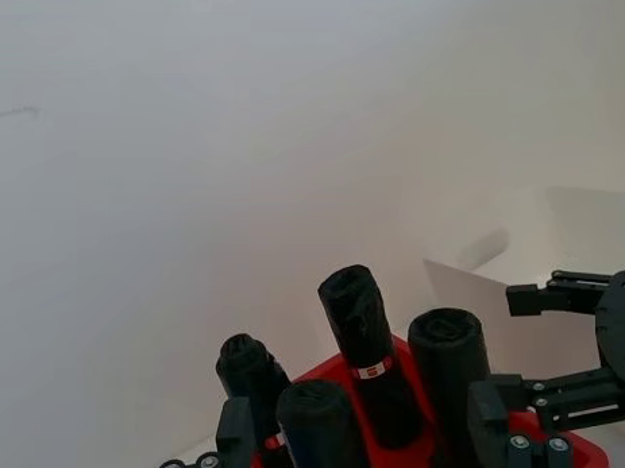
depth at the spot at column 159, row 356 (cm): 50.8
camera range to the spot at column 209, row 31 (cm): 47.8
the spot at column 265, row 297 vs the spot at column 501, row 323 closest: spot at column 501, row 323
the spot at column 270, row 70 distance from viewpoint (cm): 50.9
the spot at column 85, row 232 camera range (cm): 46.1
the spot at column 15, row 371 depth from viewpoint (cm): 45.3
